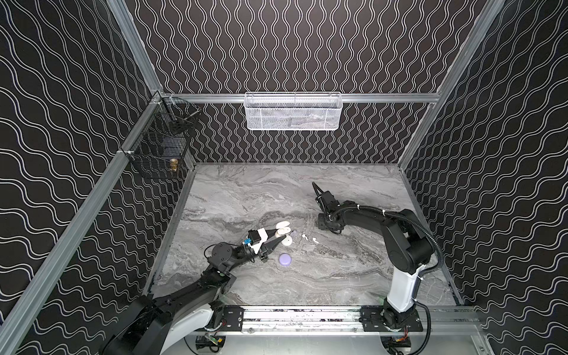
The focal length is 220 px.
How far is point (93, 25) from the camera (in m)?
0.635
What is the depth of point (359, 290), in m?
0.823
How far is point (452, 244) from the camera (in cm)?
87.6
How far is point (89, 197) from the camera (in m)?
0.602
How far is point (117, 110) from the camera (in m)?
0.713
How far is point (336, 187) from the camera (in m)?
1.129
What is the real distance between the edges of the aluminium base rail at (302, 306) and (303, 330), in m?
0.073
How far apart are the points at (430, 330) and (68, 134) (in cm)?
116.8
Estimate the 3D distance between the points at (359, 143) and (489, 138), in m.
0.535
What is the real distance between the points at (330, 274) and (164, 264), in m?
0.666
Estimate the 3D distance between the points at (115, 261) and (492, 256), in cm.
120.6
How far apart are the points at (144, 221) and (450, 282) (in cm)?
124.5
